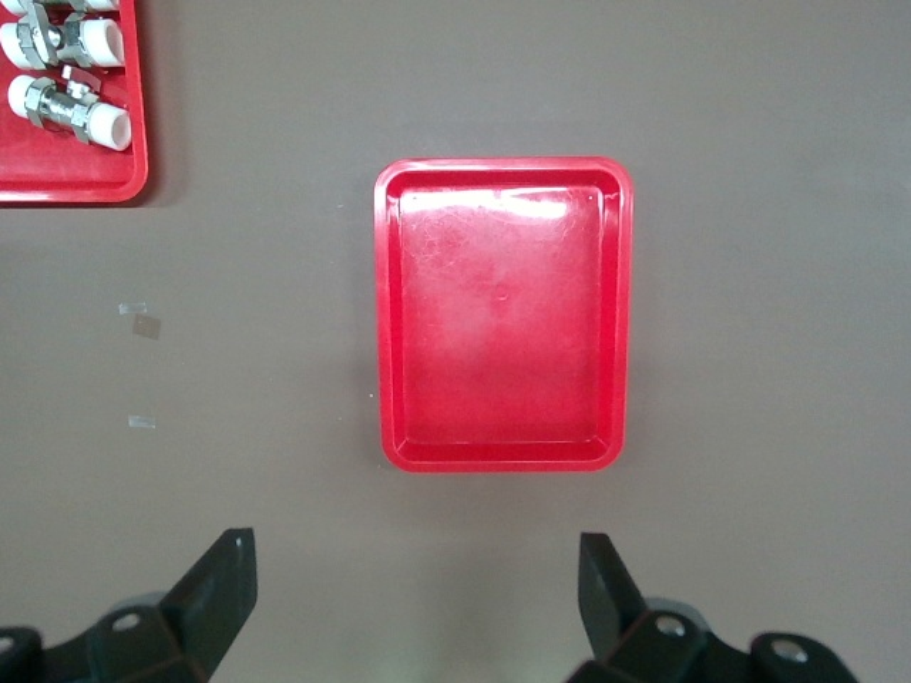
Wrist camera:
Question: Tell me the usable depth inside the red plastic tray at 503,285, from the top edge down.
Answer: About 0.030 m.

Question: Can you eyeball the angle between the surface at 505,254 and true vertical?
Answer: About 90°.

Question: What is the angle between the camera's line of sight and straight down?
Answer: About 9°.

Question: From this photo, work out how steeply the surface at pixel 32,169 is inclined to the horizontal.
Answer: About 2°.

